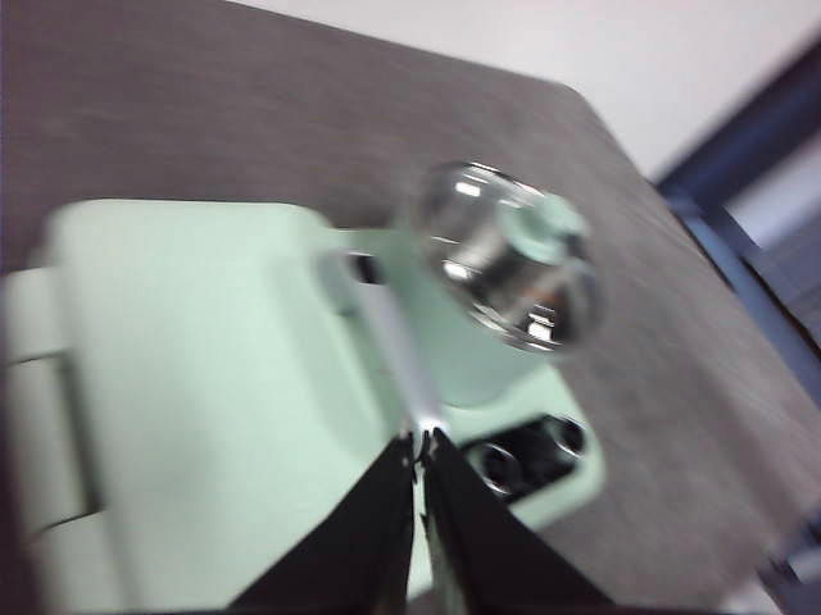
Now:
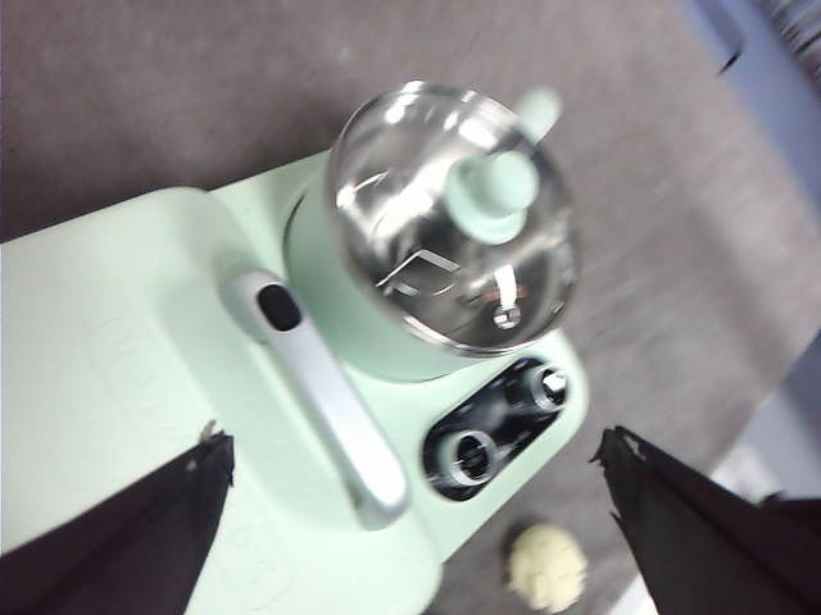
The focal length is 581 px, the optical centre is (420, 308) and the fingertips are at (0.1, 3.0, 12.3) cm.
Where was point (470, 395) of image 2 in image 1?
[501, 432]
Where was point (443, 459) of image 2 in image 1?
[473, 465]
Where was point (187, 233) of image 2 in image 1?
[296, 230]
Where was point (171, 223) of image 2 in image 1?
[284, 222]
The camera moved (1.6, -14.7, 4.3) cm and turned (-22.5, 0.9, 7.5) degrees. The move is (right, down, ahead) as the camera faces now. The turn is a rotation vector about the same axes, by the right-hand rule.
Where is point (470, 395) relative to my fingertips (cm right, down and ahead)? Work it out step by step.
In image 1: (501, 432)
Lens distortion: small
Without the rotation = (501, 432) rotated by (22.5, -0.9, -7.5) degrees = (492, 190)
Shift in y = 190 - 395 = -205 px
Pixels from centre = 190 - 308 = -118 px
Depth = (focal length * move down - pixels from centre * move ahead) / shift = (581 * (-14.7) - (-118) * 4.3) / (-205) = (-8540.7 - (-507.4)) / (-205) = -8033.3 / (-205) = 39.2 cm
Right of the camera = (x - centre x) * depth / focal length = (470 - 420) * 39.2 / 581 = 3.4 cm
Down from the camera = (y - centre y) * depth / focal length = (395 - 308) * 39.2 / 581 = 5.9 cm
Offset = (right, down, depth) - fingertips = (3.4, 5.9, 39.2) - (0.1, 3.0, 12.3) = (3.3, 2.9, 26.9) cm
Between the fingers? no
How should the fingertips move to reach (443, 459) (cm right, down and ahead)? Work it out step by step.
In image 1: (473, 465)
Lens distortion: small
Without the rotation = (473, 465) rotated by (22.5, -0.9, -7.5) degrees = (467, 226)
Shift in y = 226 - 459 = -233 px
Pixels from centre = 226 - 308 = -82 px
Depth = (focal length * move down - pixels from centre * move ahead) / shift = (581 * (-14.7) - (-82) * 4.3) / (-233) = (-8540.7 - (-352.6)) / (-233) = -8188.1 / (-233) = 35.1 cm
Right of the camera = (x - centre x) * depth / focal length = (443 - 420) * 35.1 / 581 = 1.4 cm
Down from the camera = (y - centre y) * depth / focal length = (459 - 308) * 35.1 / 581 = 9.1 cm
Offset = (right, down, depth) - fingertips = (1.4, 9.1, 35.1) - (0.1, 3.0, 12.3) = (1.3, 6.1, 22.8) cm
Between the fingers? no
